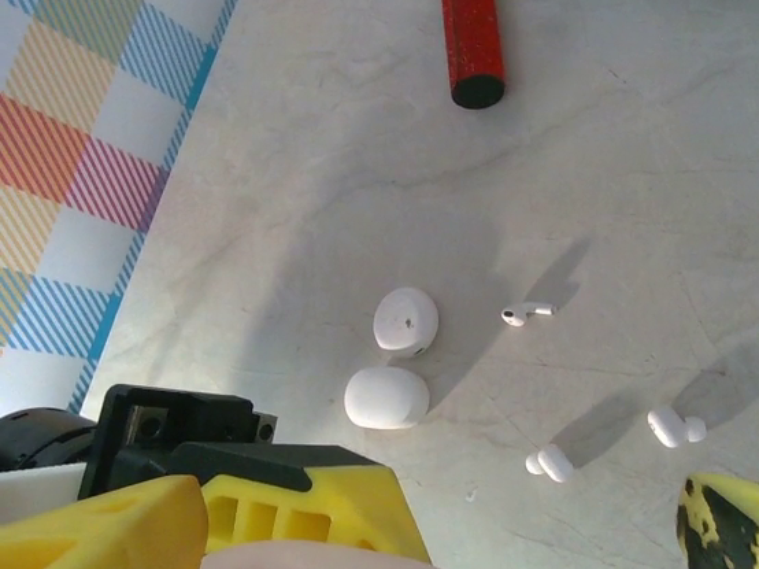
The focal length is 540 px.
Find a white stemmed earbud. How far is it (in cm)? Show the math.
Pixel: (550, 462)
Edge pixels: (536, 452), (564, 480)
Size in the image = sqrt((564 - 536)^2 + (480 - 452)^2) = 40 px
Physical size: about 2.1 cm
Depth = focal length * physical size / size in the image = 540 * 2.1 / 40 = 28.4 cm
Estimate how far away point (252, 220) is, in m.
0.529
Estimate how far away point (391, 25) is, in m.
0.483
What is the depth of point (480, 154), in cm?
39.1
